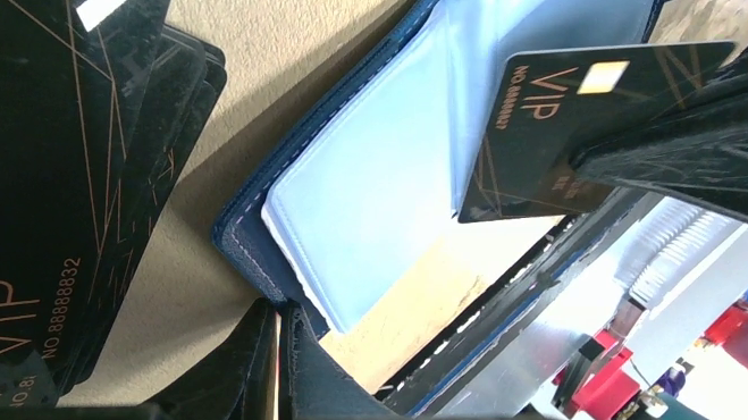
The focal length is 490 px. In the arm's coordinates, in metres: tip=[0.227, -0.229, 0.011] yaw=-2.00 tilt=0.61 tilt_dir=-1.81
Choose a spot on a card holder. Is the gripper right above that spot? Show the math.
Card holder: pixel (338, 195)
Going straight down, the gripper lands at: (278, 309)
Offset right in the image ≈ 0.016 m
Offset up in the image ≈ 0.039 m
Image right, in the arm's axes = (cos(yaw), sin(yaw)) = (cos(-2.00), sin(-2.00)) = (-0.416, -0.909)
Image up, in the arm's axes = (-sin(yaw), cos(yaw)) = (0.909, -0.416)
Move = offset right * image right + offset up * image up = 0.016 * (-0.416, -0.909) + 0.039 * (0.909, -0.416) = (0.029, -0.031) m
New position = tip + move = (0.227, -0.229) + (0.029, -0.031) = (0.256, -0.260) m
Length of the move = sqrt(0.029^2 + (-0.031)^2) = 0.042 m
Lined up (within 0.02 m)? 0.042 >= 0.02, so no
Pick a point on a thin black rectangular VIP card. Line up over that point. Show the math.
Thin black rectangular VIP card: pixel (579, 93)
Going straight down, the gripper lands at: (278, 309)
Offset right in the image ≈ 0.087 m
Offset up in the image ≈ 0.056 m
Image right, in the arm's axes = (cos(yaw), sin(yaw)) = (cos(-2.00), sin(-2.00)) = (-0.416, -0.909)
Image up, in the arm's axes = (-sin(yaw), cos(yaw)) = (0.909, -0.416)
Move = offset right * image right + offset up * image up = 0.087 * (-0.416, -0.909) + 0.056 * (0.909, -0.416) = (0.015, -0.102) m
New position = tip + move = (0.227, -0.229) + (0.015, -0.102) = (0.242, -0.331) m
Length of the move = sqrt(0.015^2 + (-0.102)^2) = 0.103 m
Lined up already (within 0.02 m)? 0.103 >= 0.02, so no
